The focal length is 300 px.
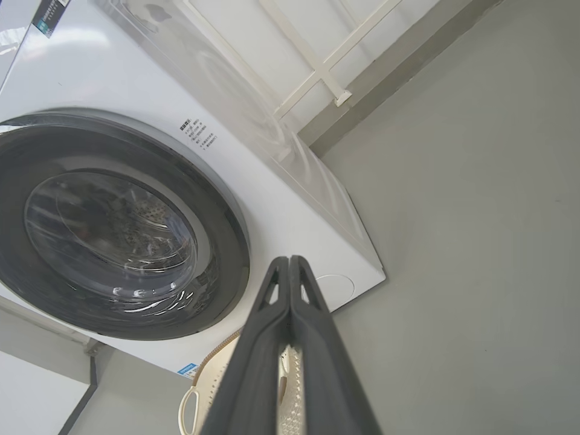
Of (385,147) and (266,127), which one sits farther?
(385,147)

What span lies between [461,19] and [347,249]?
100.4 cm

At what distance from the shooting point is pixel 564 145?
0.518 m

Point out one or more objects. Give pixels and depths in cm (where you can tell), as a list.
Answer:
- washing machine door (223, 254): 46.6 cm
- basket (208, 395)
- grey floor (498, 241): 49.7 cm

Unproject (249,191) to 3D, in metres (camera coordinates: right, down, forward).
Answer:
(-0.061, -0.038, 0.449)

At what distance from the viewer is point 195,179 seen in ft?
1.264

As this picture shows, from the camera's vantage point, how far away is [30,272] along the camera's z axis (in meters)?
0.496

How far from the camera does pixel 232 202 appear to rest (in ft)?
1.416

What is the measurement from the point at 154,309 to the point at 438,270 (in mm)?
535

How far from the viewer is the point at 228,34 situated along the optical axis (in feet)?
3.367

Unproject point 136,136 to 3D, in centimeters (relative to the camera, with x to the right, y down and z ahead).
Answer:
(-18.6, -9.8, 35.0)

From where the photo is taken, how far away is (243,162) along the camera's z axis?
0.421 metres

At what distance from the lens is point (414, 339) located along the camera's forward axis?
0.491 metres

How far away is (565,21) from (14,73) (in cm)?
111.8

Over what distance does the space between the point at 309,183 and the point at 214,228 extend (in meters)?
0.197

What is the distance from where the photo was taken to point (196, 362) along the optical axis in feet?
2.297

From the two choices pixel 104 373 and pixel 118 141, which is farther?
pixel 104 373

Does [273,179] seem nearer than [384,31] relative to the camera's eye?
Yes
